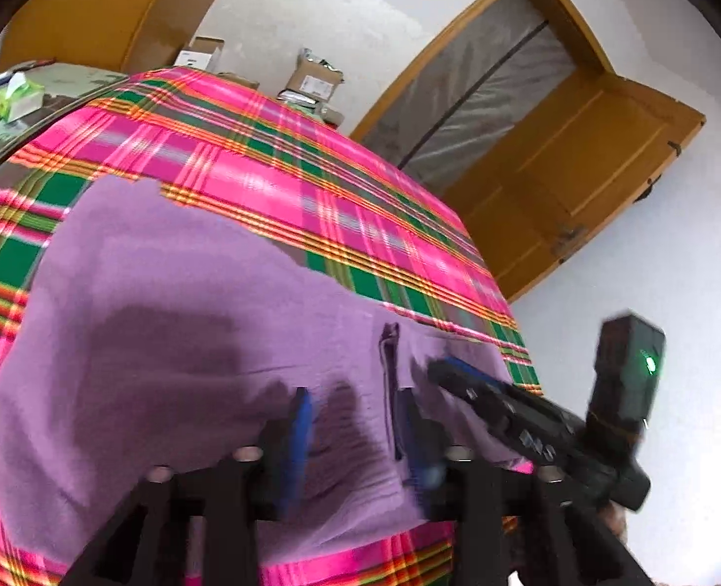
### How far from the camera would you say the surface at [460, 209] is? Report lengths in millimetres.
About 1792 millimetres.

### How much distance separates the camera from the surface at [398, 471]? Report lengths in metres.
Looks like 0.14 metres.

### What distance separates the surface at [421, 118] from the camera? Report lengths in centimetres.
Roughly 159 centimetres from the viewpoint.

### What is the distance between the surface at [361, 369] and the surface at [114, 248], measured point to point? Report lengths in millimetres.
approx 165 millimetres

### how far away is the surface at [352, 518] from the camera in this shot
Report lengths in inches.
Its depth is about 4 inches.

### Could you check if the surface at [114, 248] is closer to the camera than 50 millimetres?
No.

